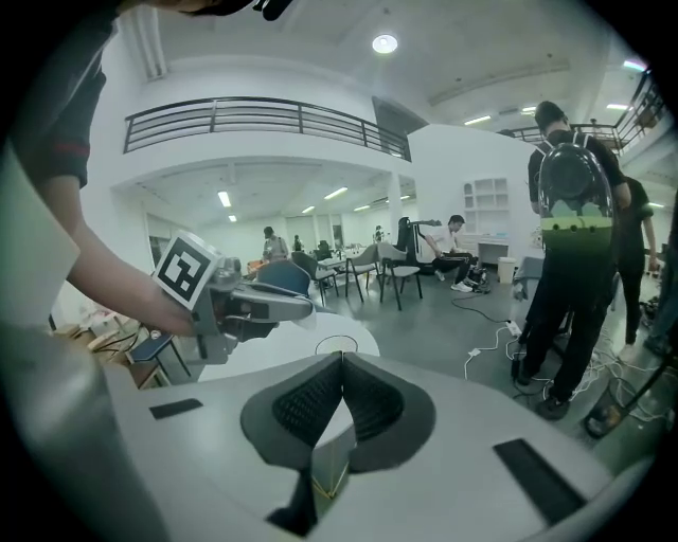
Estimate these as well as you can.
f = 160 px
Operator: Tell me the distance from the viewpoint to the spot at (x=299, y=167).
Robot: It's roughly 3.19 meters from the lens.
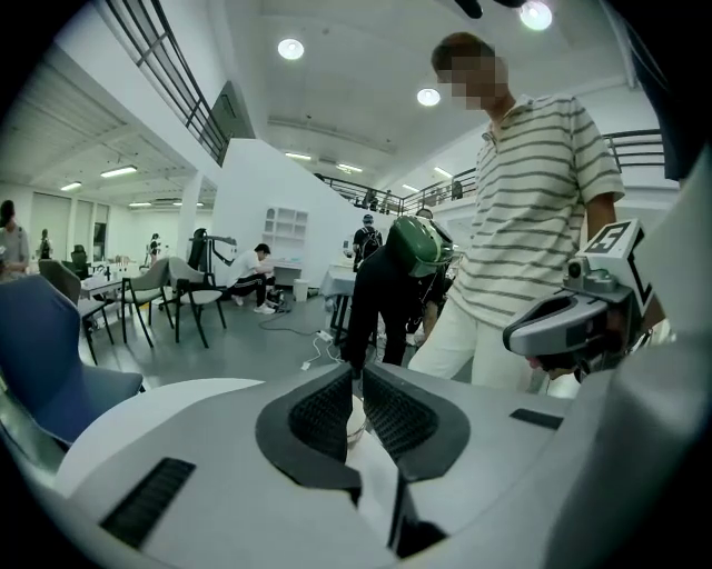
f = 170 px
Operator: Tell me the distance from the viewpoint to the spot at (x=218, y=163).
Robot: It's roughly 3.25 meters from the lens.
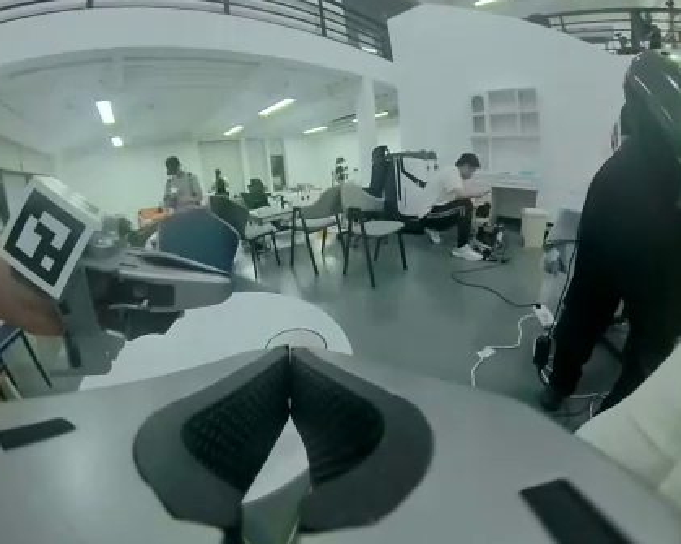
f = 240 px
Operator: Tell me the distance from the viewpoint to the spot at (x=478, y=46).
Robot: It's roughly 2.83 meters from the lens.
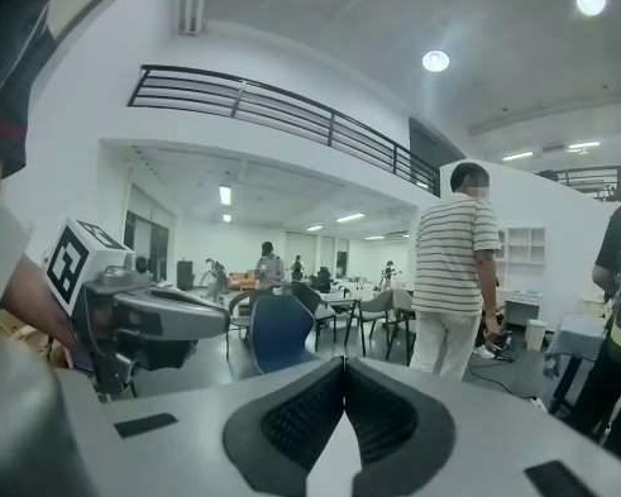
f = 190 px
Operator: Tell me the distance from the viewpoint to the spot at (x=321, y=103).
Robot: It's roughly 3.41 meters from the lens.
